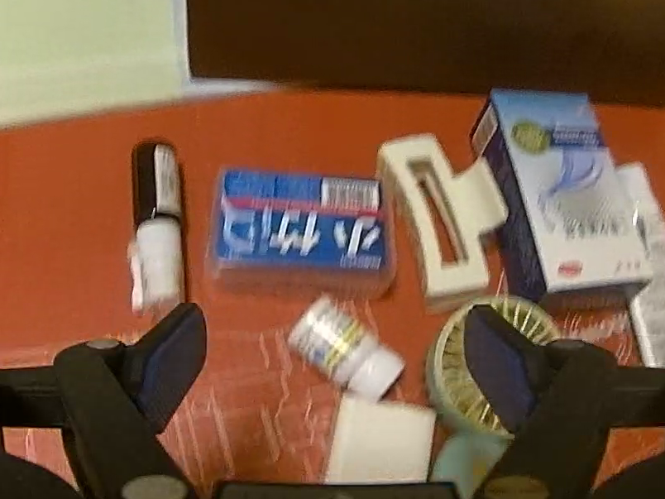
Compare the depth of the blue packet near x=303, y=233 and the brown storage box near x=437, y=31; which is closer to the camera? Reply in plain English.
Of the brown storage box near x=437, y=31 and the blue packet near x=303, y=233, the one nearer the lens is the blue packet.
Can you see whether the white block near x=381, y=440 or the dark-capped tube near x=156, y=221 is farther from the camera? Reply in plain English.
Of the white block near x=381, y=440 and the dark-capped tube near x=156, y=221, the one with the larger depth is the dark-capped tube.
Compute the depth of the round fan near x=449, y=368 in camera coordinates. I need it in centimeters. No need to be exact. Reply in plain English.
The z-distance from the camera to the round fan near x=449, y=368 is 24 cm.
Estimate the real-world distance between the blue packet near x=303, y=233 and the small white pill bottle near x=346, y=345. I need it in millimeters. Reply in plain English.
From the blue packet near x=303, y=233 to the small white pill bottle near x=346, y=345 it is 54 mm.
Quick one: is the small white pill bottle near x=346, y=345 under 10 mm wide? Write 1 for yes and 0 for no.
0
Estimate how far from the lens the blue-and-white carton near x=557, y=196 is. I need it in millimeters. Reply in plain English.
From the lens, the blue-and-white carton near x=557, y=196 is about 295 mm away.
